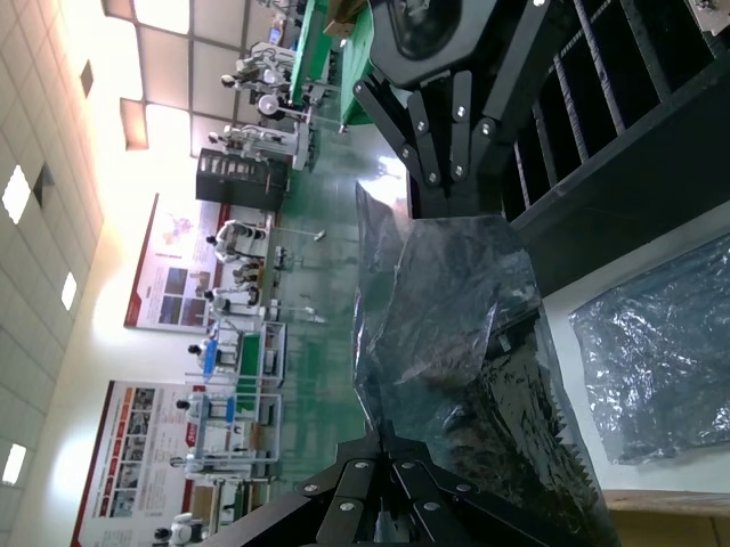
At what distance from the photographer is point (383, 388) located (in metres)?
0.166

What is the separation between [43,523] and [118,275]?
11.421 ft

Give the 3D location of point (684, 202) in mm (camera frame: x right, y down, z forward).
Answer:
(301, -64, 413)

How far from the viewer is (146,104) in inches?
291.07

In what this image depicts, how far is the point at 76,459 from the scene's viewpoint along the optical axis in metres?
6.072

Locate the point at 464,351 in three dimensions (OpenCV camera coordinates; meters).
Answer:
(0.040, 0.031, 0.175)

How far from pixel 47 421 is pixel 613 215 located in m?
7.632

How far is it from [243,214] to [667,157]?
7701 mm

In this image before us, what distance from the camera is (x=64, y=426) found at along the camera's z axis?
6.175 metres

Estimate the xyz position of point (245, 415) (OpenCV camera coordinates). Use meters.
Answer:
(-1.533, 1.905, 5.897)

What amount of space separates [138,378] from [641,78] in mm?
7328

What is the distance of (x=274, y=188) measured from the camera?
23.945 feet

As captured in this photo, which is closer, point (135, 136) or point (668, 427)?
point (668, 427)

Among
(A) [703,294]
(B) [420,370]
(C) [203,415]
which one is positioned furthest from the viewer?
(C) [203,415]

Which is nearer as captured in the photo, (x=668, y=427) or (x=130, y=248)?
(x=668, y=427)

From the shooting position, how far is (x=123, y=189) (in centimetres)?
749.5

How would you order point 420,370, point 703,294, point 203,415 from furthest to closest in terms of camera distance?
point 203,415 → point 703,294 → point 420,370

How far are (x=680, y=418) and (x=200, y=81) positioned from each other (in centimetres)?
805.5

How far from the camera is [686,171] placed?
0.374m

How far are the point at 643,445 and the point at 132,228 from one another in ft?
26.451

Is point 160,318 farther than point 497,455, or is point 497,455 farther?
point 160,318

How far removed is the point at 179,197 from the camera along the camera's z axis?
25.029 feet

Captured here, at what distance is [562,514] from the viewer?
17.0 cm
